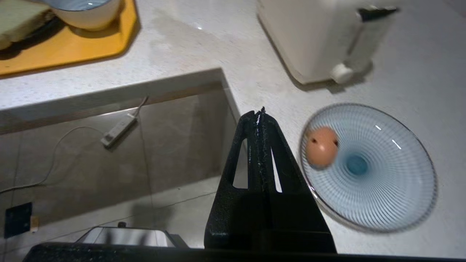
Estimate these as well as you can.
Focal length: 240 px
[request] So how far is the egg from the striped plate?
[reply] 11.1 centimeters
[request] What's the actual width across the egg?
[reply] 4.1 centimeters
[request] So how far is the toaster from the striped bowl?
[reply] 36.3 centimeters
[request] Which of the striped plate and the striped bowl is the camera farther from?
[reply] The striped bowl
